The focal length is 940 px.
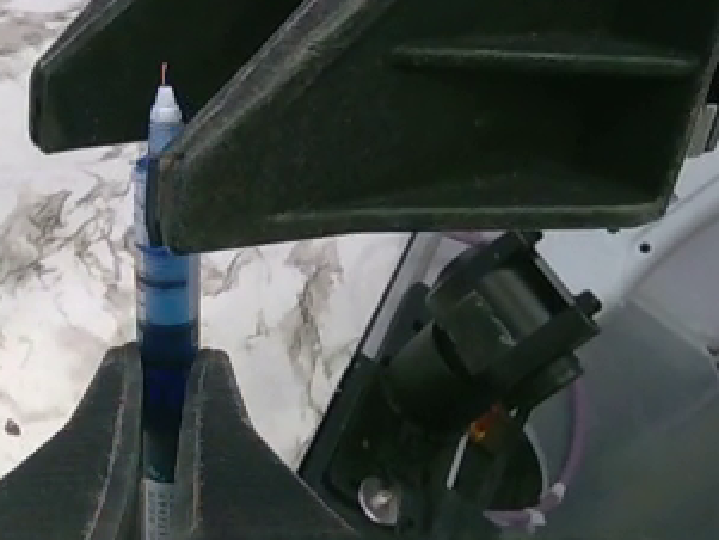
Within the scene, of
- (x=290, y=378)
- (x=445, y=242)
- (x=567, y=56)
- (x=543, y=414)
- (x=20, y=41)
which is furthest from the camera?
(x=445, y=242)

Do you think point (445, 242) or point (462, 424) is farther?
point (445, 242)

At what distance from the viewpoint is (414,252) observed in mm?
720

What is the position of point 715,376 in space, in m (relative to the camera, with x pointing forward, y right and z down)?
(0.845, 0.297, 0.089)

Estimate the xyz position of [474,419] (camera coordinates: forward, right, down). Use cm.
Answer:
(58.6, 6.7, 9.0)

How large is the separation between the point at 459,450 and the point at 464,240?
7.87 inches

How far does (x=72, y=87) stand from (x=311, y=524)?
0.082 meters

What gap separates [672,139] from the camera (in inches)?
5.72

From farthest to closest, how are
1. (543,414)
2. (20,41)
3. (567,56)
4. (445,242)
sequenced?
1. (445,242)
2. (543,414)
3. (20,41)
4. (567,56)

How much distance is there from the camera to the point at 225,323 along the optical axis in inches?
22.53

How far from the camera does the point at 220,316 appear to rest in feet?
1.883

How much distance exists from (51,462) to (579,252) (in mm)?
466

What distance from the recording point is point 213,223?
114mm

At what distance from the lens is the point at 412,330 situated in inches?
25.78

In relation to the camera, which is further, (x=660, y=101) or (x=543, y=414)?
(x=543, y=414)

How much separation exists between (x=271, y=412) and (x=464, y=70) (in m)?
0.446

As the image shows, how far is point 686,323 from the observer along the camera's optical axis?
86.1cm

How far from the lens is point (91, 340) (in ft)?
1.669

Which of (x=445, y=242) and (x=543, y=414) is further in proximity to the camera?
(x=445, y=242)

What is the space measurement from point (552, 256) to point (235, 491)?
46.9 cm

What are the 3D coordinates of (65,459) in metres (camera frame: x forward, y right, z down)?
(0.094, -0.030, 0.020)

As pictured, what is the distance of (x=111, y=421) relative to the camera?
0.107 m

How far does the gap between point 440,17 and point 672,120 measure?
43 millimetres
